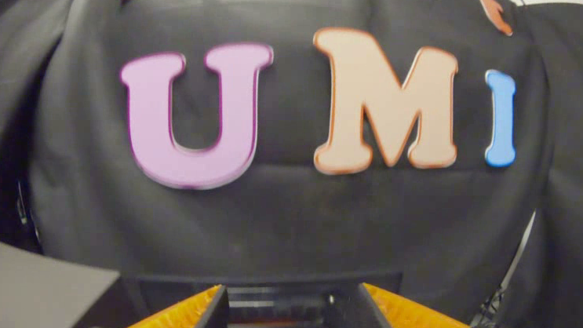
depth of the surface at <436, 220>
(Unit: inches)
Depth: 21.6 in.
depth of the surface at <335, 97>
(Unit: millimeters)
I'd say 474 mm.
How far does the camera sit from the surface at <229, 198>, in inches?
Looks like 18.8 in.
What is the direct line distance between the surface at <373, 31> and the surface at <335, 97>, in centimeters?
About 20.8 cm.
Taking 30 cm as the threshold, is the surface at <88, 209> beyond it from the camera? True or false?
true
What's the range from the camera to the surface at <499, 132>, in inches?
That's 21.7 in.
